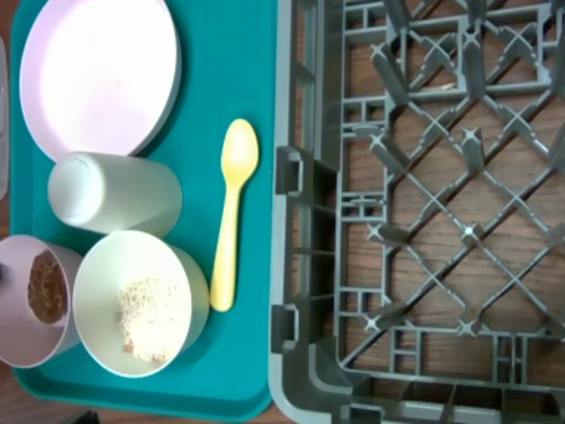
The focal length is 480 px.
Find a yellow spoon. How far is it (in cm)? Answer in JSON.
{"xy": [242, 153], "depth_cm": 39.6}
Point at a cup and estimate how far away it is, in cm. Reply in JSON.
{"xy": [115, 193], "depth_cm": 36.4}
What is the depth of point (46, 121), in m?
0.47
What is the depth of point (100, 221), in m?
0.37
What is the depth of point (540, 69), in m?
0.32
